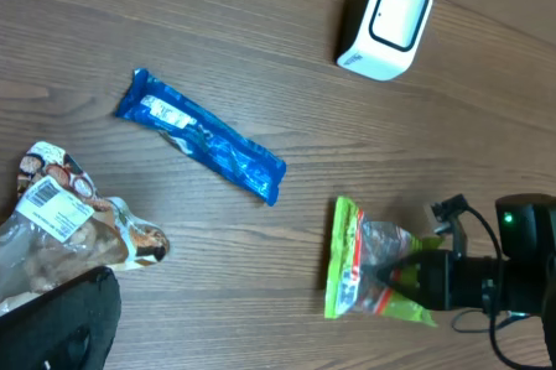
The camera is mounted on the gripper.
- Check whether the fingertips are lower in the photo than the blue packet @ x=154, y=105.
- Yep.
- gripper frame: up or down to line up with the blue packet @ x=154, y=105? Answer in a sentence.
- To aim directly at the blue packet @ x=154, y=105, the end effector must shift, in its own frame, down.
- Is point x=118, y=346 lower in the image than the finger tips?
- Yep.
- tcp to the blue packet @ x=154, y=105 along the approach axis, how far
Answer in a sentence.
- Moving straight along its axis, the tool tip reaches the level of the blue packet @ x=154, y=105 after 30.7 cm.
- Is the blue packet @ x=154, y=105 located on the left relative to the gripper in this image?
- Yep.
